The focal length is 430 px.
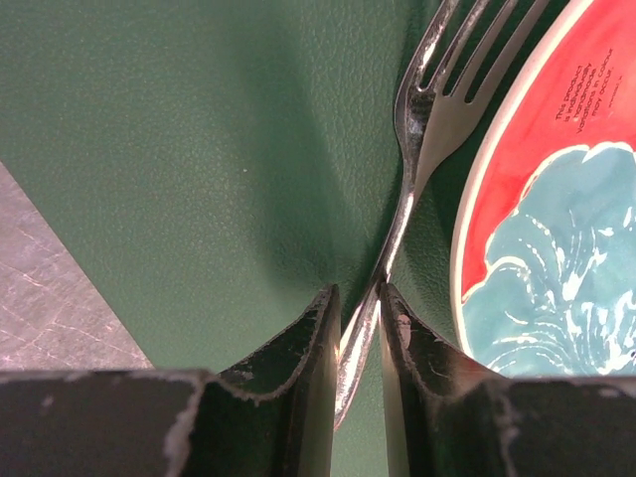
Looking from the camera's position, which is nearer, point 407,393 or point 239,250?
point 407,393

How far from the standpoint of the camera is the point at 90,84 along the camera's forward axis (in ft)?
0.407

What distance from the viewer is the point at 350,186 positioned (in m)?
0.136

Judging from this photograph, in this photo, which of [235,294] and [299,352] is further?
[235,294]

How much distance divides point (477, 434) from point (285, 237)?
0.113 metres

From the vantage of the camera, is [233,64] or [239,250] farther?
[239,250]

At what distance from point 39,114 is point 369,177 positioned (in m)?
0.095

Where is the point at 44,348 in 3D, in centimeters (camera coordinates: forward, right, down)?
(17.0, -10.1, 4.1)

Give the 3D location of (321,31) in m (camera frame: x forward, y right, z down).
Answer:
(0.115, 0.001, -0.056)

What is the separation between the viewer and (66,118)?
0.128 m

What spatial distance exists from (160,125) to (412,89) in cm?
7.3

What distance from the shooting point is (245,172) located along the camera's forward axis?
135 mm

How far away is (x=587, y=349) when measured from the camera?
15.1cm

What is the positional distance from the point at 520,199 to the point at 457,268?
0.088ft

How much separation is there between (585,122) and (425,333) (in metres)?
0.072

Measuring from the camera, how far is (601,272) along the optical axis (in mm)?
137

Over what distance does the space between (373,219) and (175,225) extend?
64 mm

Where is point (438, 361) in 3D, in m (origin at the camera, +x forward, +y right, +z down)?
(0.081, 0.023, 0.024)

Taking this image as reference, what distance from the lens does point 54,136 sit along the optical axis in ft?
0.429

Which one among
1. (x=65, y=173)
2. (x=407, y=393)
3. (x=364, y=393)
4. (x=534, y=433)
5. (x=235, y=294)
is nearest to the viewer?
(x=534, y=433)

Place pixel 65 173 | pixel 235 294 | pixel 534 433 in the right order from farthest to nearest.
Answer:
1. pixel 235 294
2. pixel 65 173
3. pixel 534 433

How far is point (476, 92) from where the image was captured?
12.0cm

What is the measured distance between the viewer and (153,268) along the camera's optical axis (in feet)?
0.498
